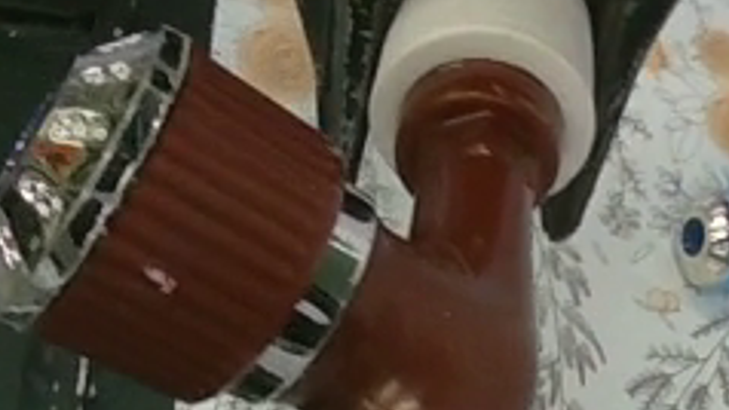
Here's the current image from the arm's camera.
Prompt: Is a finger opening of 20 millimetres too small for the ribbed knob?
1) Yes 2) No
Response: 1

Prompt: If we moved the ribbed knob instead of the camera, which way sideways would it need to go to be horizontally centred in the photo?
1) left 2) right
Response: 2

